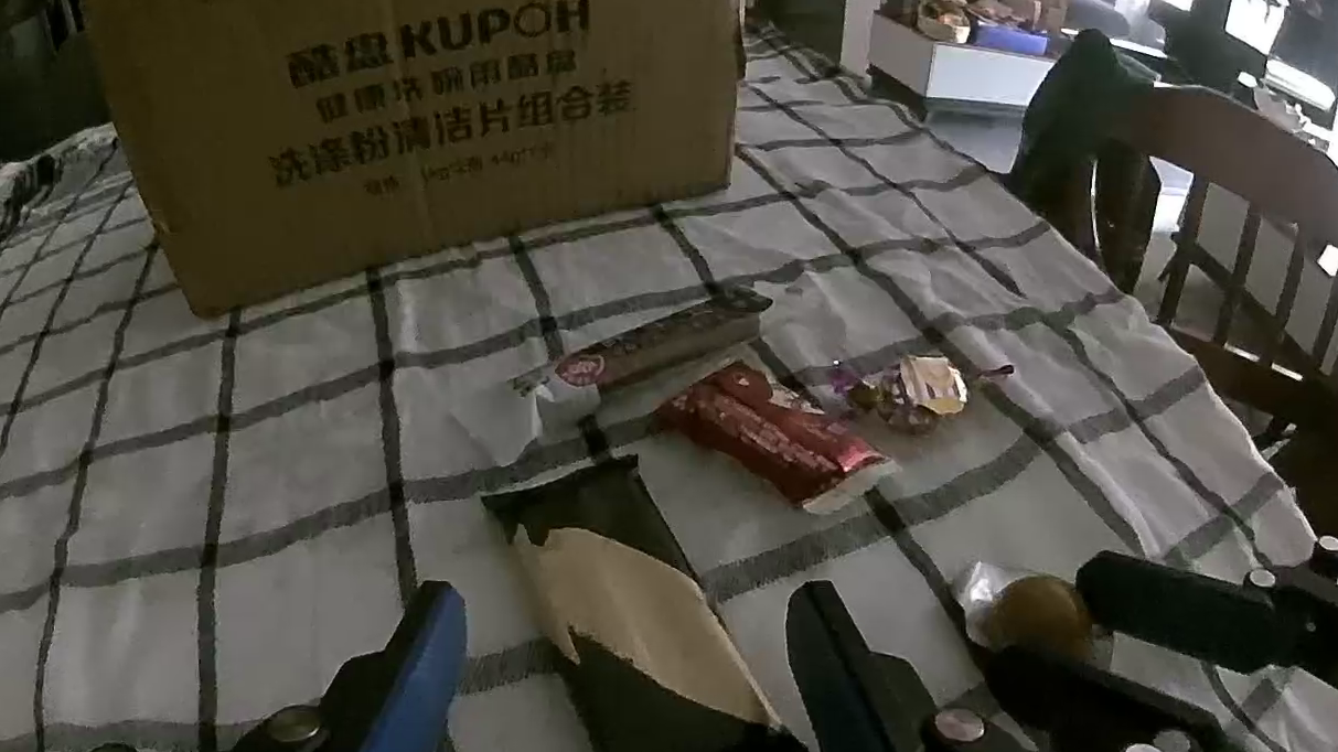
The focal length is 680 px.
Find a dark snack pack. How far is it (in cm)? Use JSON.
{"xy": [685, 733], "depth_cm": 12.0}
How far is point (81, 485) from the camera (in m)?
0.175
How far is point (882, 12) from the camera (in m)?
1.966
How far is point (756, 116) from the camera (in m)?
0.342
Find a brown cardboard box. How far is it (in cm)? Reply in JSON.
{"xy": [391, 62], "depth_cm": 19.0}
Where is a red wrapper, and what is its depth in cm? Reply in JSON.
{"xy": [740, 415], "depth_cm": 16.7}
